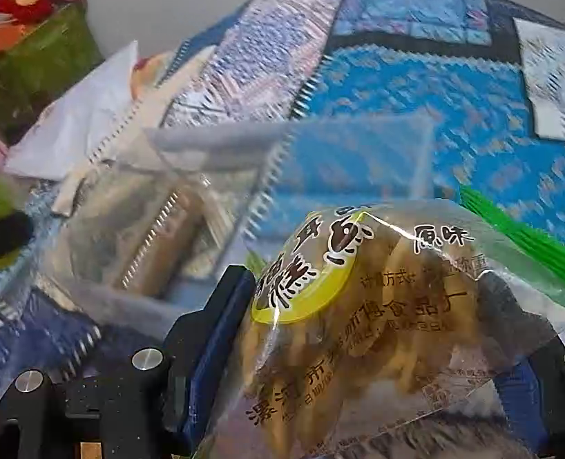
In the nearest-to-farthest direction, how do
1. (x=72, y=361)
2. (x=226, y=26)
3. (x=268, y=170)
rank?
(x=72, y=361) → (x=268, y=170) → (x=226, y=26)

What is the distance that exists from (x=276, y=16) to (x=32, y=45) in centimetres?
126.7

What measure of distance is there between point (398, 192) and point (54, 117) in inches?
39.13

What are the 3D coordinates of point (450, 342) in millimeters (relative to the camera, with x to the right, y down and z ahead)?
(32, 23, 78)

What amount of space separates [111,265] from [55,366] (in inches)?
4.27

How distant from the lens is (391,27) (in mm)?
442

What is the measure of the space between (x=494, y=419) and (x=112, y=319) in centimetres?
26.5

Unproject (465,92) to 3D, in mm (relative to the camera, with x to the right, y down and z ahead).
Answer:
(167, -125, 354)

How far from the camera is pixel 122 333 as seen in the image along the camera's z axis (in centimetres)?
31.1

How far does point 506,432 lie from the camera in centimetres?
17.8

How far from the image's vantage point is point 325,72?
430 millimetres

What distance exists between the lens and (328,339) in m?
0.082

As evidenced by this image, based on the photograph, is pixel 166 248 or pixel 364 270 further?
pixel 166 248

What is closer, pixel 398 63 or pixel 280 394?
pixel 280 394

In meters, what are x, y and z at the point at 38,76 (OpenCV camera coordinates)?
(-0.940, -0.518, 1.340)

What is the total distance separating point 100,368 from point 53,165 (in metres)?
0.724

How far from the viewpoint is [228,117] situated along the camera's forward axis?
46.5cm

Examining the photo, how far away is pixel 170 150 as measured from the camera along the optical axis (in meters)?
0.464

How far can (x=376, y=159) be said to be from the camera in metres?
0.330

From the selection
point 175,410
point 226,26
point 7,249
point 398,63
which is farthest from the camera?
point 226,26

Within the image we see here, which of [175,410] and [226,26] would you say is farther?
[226,26]

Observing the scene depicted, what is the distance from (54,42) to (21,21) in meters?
0.172

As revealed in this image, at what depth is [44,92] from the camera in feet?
3.781
